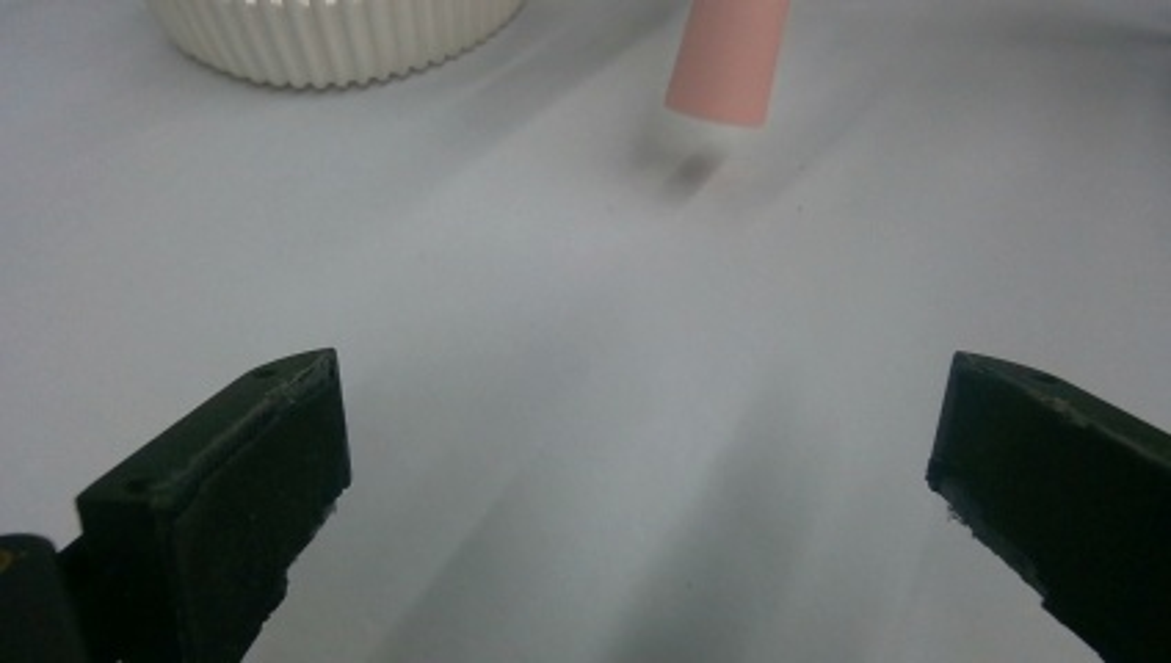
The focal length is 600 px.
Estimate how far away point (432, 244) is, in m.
0.176
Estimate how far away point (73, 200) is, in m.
0.175
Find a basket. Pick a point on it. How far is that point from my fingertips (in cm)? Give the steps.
Where the fingertips would meet: at (636, 371), depth ≈ 11.4 cm
Basket: at (338, 34), depth ≈ 19.3 cm
Ahead = object depth - fingertip depth = 19.3 - 11.4 = 7.9 cm
Right of the fingertips ≈ -9.0 cm
Down from the fingertips ≈ -10.4 cm
Total distance = sqrt(ahead^2 + right^2 + down^2) = sqrt(7.9^2 + (-9.0)^2 + (-10.4)^2) = 15.9 cm
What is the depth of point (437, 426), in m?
0.142
